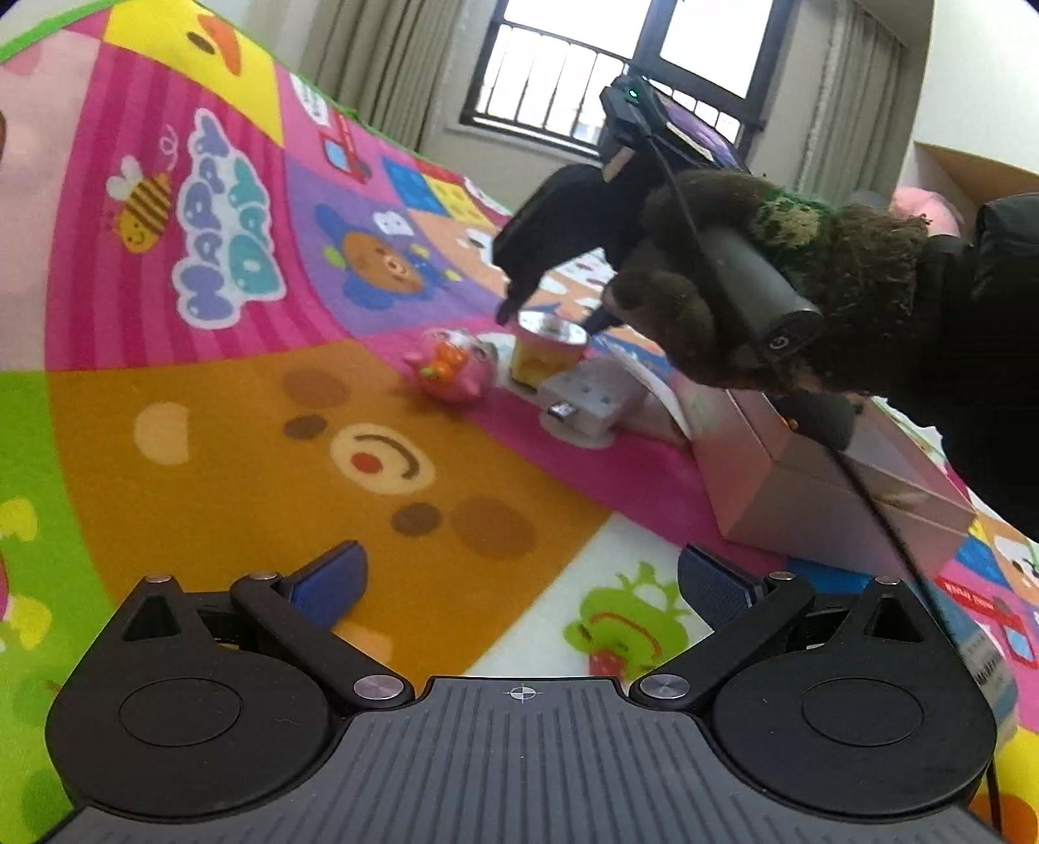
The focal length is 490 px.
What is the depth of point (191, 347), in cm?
19.5
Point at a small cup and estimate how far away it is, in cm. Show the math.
Location: (542, 358)
Edge pixels: (515, 347), (581, 357)
Size in pixels = sqrt((581 - 515)**2 + (357 - 347)**2) = 67 px
True size ~ 4.2 cm
Depth = focal length * true size / size in pixels = 490 * 4.2 / 67 = 30.7 cm
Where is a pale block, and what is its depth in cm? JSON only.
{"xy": [584, 403], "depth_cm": 28.4}
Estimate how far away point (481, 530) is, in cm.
19.2
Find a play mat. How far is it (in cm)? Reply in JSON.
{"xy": [226, 455], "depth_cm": 17.0}
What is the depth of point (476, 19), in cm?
146.0
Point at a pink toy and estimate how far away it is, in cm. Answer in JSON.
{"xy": [447, 371], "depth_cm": 24.3}
